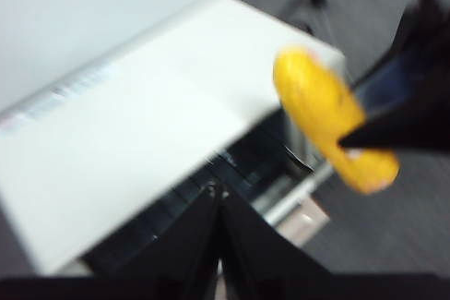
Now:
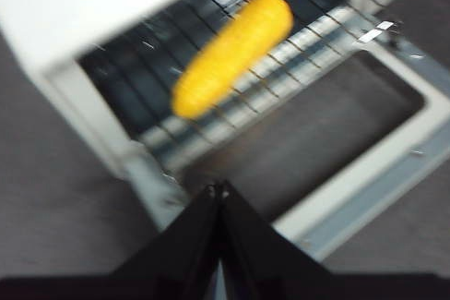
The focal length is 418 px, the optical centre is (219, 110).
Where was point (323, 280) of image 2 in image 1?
on the gripper
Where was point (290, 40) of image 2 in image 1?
hidden
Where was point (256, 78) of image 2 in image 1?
hidden
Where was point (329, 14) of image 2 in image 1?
[275, 184]
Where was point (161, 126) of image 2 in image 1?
hidden
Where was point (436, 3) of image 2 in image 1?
hidden
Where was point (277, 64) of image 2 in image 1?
hidden
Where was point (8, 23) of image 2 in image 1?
[28, 227]
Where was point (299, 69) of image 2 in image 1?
hidden
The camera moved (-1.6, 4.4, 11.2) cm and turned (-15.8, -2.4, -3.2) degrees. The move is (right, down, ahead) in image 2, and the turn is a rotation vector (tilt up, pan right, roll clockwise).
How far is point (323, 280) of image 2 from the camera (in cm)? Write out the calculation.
Same point in image 1: it moves with the camera, so can't triangulate
Depth by eye ~ 5.7 cm
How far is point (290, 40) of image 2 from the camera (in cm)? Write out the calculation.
Same point in image 1: hidden, so can't triangulate
Depth by eye ~ 39.4 cm
